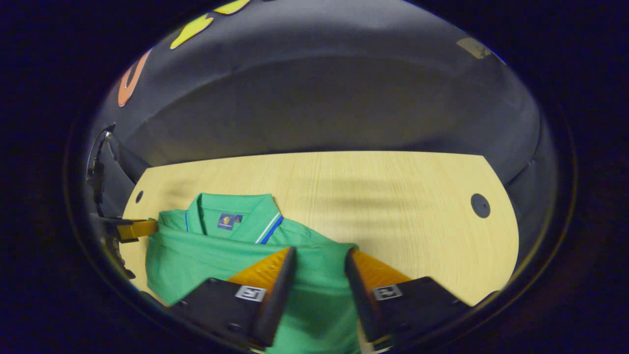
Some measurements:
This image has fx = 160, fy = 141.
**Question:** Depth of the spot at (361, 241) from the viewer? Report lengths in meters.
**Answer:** Around 0.165 meters.

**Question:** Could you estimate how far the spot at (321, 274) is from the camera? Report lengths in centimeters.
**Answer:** 13.1 centimeters, roughly.

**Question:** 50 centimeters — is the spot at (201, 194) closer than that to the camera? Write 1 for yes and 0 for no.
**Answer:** 1

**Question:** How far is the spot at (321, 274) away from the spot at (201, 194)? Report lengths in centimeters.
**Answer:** ~24.3 centimeters

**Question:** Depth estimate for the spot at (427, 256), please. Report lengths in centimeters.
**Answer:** It's 13.3 centimeters away.

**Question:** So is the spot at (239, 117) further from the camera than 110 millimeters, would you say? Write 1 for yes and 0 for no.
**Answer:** 1

